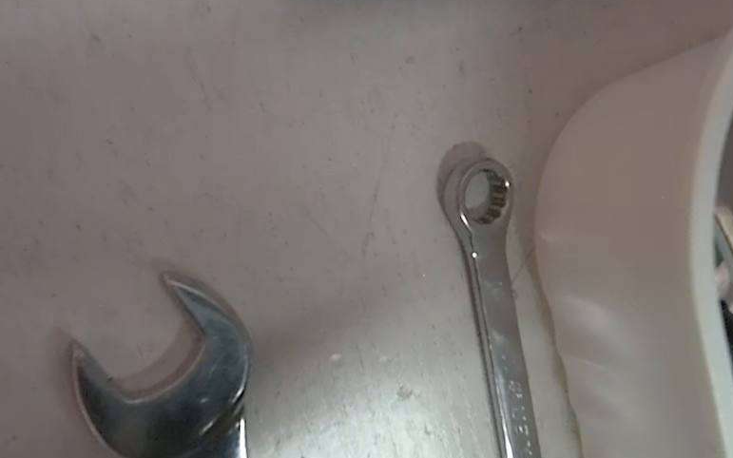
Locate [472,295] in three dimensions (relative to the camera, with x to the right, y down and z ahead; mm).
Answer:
(28, 17, 167)

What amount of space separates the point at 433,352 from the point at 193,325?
60 mm

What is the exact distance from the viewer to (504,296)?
0.553ft

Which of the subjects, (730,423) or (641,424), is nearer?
(730,423)

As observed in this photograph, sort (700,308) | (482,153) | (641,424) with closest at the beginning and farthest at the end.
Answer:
(700,308) < (641,424) < (482,153)

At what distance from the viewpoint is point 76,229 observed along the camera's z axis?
13.2cm

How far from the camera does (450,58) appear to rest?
0.164 metres

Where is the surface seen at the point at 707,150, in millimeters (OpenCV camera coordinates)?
(63, -13, 115)

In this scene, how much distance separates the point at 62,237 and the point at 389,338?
76 mm

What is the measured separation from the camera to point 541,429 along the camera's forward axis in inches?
6.93

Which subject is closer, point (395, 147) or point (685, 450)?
point (685, 450)

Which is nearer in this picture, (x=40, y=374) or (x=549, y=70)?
(x=40, y=374)

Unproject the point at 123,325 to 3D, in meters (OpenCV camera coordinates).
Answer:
(-0.050, 0.019, 0.135)

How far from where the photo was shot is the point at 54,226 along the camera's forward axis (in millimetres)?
130

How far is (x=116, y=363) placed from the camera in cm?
13.5

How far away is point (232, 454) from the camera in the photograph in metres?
0.139

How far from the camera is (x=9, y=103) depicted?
127 millimetres

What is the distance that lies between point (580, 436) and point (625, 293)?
0.191 feet

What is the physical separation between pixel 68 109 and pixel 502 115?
0.340 feet

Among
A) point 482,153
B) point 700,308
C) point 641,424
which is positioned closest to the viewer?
point 700,308

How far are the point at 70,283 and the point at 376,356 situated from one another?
0.230 ft

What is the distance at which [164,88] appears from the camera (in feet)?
0.453

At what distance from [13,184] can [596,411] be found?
143 millimetres
